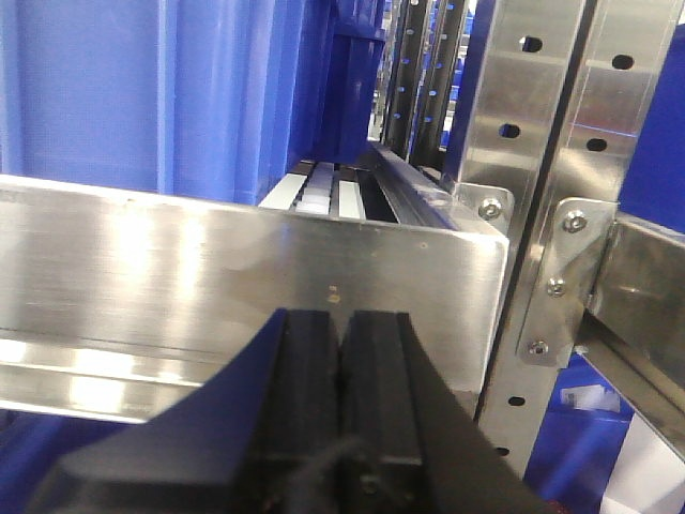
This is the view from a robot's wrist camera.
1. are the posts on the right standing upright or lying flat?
They're standing upright.
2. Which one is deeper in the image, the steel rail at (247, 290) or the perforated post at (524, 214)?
the perforated post
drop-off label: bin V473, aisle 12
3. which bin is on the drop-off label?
The label says bin V473.
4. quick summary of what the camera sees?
A close view of a shiny metal frame with bolted brackets and hole-punched posts, blue panels behind it, and dark gripper fingers at the bottom edge.
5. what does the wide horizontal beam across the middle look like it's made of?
It looks like brushed metal, probably stainless steel.
